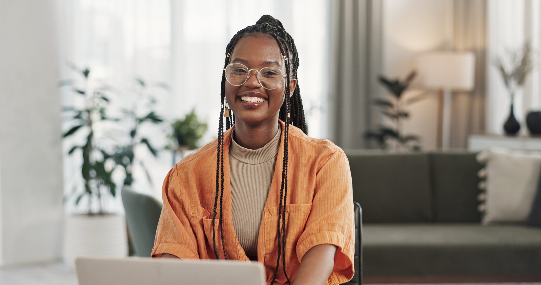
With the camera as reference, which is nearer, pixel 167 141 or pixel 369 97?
pixel 167 141

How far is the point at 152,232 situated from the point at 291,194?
19.6 inches

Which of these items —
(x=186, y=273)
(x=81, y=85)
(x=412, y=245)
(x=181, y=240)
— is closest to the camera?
(x=186, y=273)

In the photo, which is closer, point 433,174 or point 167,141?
point 433,174

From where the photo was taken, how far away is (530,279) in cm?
221

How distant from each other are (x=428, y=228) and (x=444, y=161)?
0.44 metres

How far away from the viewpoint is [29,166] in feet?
9.81

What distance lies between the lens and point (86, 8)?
3.33 metres

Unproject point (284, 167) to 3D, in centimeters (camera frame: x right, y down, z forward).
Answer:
(3, 6, 113)

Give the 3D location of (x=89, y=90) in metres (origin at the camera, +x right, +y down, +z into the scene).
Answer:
(-1.26, -0.36, 3.34)

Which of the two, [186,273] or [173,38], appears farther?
[173,38]

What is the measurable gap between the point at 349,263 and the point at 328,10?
3.32m

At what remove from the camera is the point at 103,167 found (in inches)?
113

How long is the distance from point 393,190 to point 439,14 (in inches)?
101

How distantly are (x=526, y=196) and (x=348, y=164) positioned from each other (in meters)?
1.80

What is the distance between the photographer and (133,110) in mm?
3279

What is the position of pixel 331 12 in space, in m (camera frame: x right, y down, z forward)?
(0.52, -1.10, 4.07)

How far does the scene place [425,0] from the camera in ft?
14.7

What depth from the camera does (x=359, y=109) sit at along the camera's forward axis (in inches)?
166

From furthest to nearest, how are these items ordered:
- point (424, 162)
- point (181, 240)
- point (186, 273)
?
point (424, 162), point (181, 240), point (186, 273)

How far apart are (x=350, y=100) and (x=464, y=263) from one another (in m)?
2.18

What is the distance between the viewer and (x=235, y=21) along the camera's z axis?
377 centimetres

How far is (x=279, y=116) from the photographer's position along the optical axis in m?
1.35
